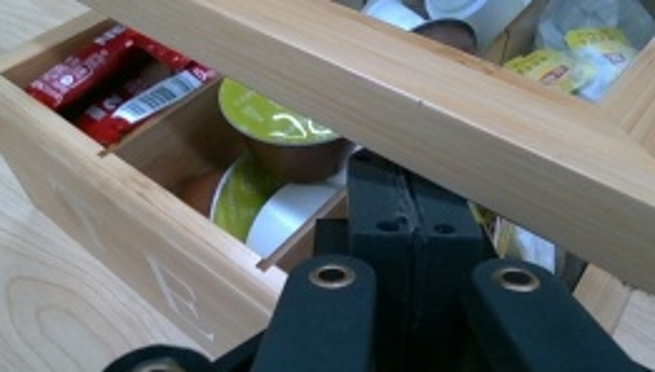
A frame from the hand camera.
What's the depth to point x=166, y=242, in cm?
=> About 15.4 centimetres.
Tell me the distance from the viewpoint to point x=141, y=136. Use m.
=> It's 0.182 metres away.
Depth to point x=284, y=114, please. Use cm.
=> Around 17.0 centimetres.
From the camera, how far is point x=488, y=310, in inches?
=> Around 2.6 inches.
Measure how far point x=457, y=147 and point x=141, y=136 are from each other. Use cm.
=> That's roughly 12.8 centimetres.
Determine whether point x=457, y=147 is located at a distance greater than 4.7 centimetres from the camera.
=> Yes
